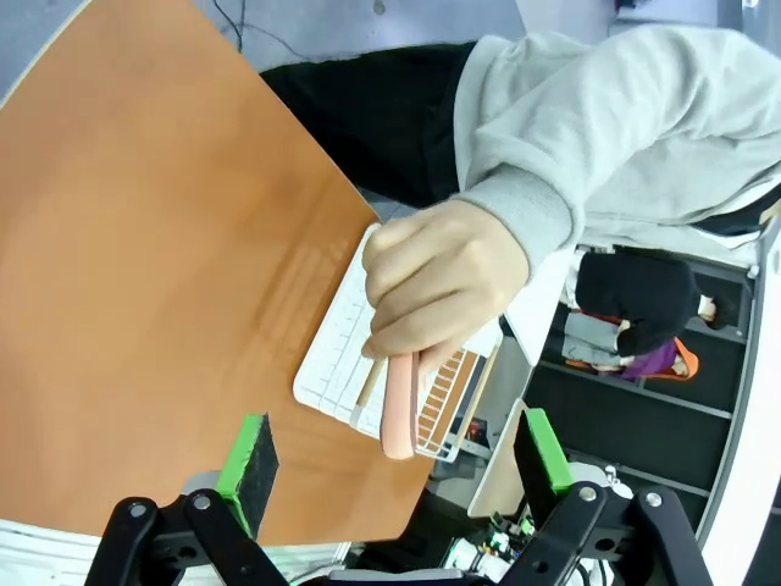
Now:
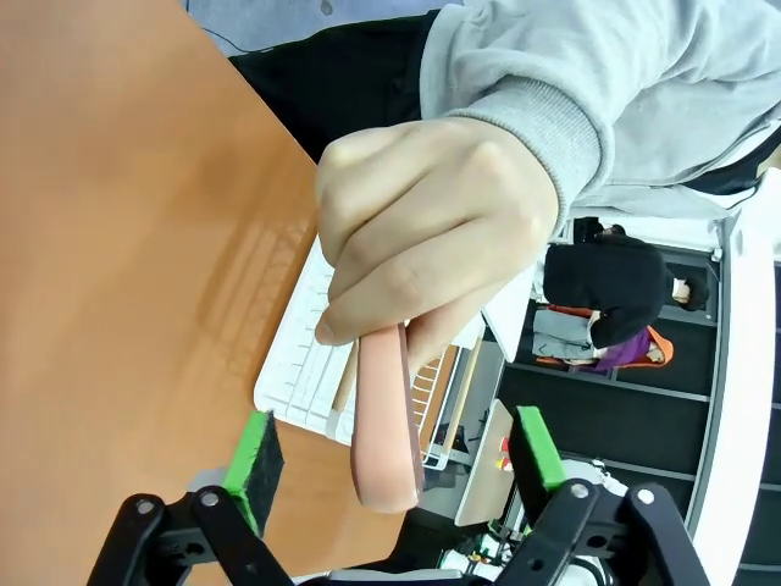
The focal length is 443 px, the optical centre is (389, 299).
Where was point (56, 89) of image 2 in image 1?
[139, 137]
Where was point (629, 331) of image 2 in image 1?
[653, 343]
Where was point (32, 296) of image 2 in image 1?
[120, 304]
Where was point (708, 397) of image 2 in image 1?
[731, 414]
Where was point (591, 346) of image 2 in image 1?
[618, 353]
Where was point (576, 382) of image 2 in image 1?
[604, 387]
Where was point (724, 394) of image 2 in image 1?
[746, 413]
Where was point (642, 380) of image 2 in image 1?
[668, 390]
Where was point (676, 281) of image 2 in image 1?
[703, 298]
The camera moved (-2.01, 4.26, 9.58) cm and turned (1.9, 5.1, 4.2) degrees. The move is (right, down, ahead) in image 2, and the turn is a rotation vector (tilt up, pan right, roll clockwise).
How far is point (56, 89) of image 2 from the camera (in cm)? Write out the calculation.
In image 1: (139, 137)
Lens distortion: too large to triangulate
Depth by eye ≈ 26.1 cm
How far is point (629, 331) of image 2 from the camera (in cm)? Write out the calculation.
In image 1: (653, 343)
Lens distortion: too large to triangulate
Depth by eye ≈ 210.6 cm
